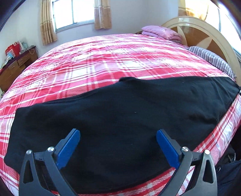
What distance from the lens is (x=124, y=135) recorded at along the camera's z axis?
0.375 ft

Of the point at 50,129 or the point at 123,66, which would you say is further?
the point at 123,66

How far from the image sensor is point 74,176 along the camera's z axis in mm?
75

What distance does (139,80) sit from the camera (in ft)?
0.544

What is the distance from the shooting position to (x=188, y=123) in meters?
0.121

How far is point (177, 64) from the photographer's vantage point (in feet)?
0.956

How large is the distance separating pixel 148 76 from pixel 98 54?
24.0cm

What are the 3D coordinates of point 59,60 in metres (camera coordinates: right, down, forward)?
(-0.283, -0.206, 0.350)

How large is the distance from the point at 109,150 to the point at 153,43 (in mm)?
753

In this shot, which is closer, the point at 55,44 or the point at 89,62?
the point at 89,62

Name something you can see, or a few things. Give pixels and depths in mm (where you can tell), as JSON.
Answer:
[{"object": "curtained window", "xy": [74, 13]}, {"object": "folded pink blanket", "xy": [161, 32], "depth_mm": 867}, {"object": "wooden dresser", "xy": [13, 67]}, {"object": "curved wooden headboard", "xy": [200, 30]}]

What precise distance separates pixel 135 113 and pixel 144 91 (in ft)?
0.155

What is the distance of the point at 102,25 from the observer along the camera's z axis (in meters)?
1.410

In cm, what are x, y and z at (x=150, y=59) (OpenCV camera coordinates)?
(12.5, -16.7, 30.7)

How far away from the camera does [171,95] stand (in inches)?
6.18

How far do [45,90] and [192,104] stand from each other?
0.347m

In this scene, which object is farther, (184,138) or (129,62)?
(129,62)

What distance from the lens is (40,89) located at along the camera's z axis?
192mm
